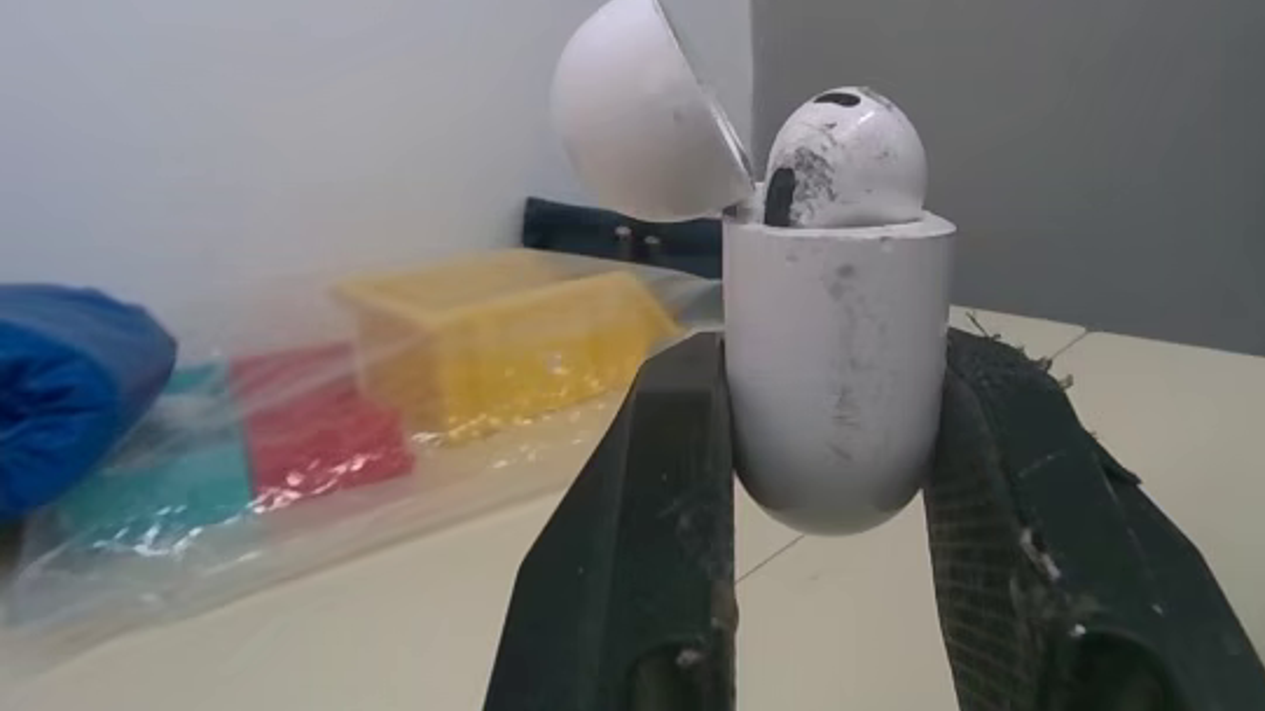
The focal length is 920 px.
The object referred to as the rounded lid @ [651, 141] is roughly 0.02 meters long.
